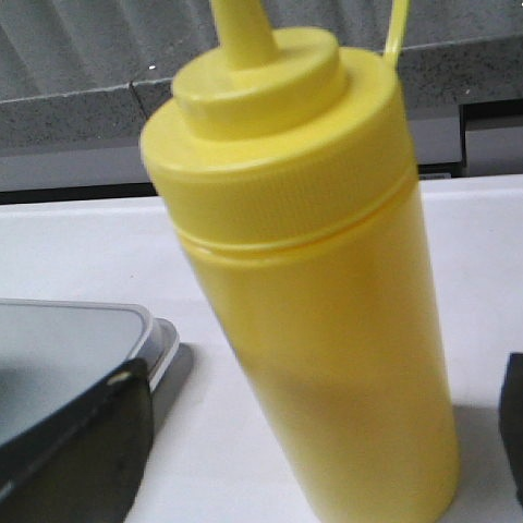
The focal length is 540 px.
Is the gap between the fingertips and the bottle near <278, 155> smaller than 0.08 m?
[A] Yes
[B] No
-> A
